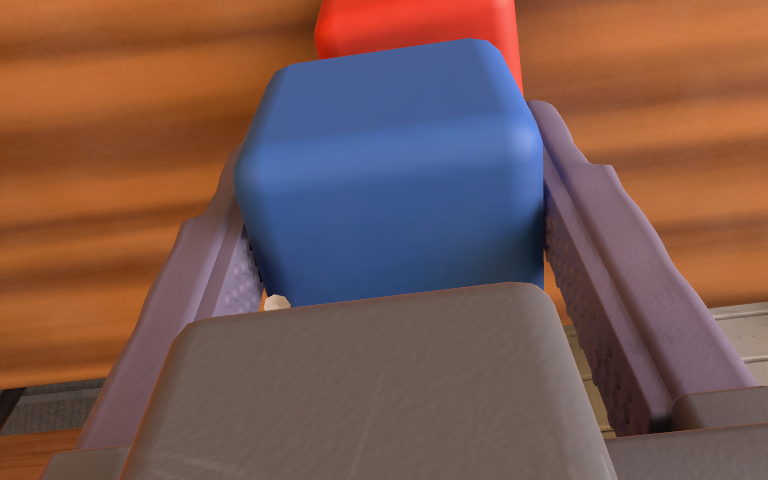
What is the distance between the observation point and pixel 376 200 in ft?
0.385

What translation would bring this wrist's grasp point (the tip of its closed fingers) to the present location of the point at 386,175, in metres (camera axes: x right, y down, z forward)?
(-0.002, 0.012, -0.052)

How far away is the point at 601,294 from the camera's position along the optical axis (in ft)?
0.315

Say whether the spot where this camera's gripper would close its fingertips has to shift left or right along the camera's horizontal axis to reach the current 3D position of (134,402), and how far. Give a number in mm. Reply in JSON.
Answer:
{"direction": "left", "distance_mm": 38}

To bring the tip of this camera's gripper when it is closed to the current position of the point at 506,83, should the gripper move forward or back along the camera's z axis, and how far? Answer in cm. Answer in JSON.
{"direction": "back", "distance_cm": 3.9}

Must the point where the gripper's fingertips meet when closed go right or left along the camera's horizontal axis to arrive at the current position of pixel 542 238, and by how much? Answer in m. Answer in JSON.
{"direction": "right", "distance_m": 0.029}

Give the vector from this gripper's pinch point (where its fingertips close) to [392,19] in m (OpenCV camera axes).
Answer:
(0.000, -0.039, 0.014)

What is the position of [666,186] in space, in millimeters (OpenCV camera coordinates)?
(125, -24, 280)

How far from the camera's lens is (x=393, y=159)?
0.114m

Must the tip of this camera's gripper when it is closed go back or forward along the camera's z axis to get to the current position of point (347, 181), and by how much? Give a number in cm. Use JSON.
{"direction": "back", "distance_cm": 5.2}

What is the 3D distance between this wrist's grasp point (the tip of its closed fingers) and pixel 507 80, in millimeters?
44

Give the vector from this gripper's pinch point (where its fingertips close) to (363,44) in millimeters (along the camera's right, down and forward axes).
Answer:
(-8, -33, 17)

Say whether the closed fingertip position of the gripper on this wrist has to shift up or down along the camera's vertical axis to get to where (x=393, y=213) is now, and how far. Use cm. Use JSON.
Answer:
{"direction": "down", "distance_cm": 1.9}

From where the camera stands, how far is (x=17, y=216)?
0.284 m

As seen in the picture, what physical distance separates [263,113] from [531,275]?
0.065 metres

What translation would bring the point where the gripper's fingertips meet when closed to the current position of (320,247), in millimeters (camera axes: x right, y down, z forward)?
(-15, 25, -44)

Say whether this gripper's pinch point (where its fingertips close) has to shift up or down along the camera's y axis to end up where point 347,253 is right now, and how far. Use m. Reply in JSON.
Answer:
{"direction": "down", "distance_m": 0.026}

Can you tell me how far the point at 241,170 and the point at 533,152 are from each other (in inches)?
2.11

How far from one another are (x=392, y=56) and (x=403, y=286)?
57mm

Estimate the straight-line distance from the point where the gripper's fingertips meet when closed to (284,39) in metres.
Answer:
0.100
